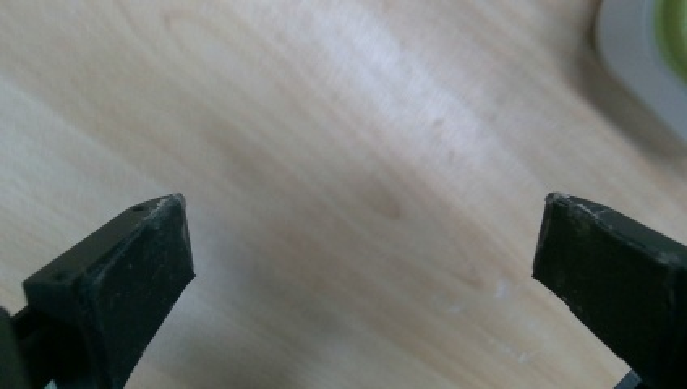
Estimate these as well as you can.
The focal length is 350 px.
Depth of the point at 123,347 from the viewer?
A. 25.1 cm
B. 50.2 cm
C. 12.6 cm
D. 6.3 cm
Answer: D
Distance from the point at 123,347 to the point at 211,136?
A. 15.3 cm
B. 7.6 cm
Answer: B
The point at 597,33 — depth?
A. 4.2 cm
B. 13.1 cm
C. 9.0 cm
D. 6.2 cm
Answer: B
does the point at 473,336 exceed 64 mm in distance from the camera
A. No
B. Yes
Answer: B
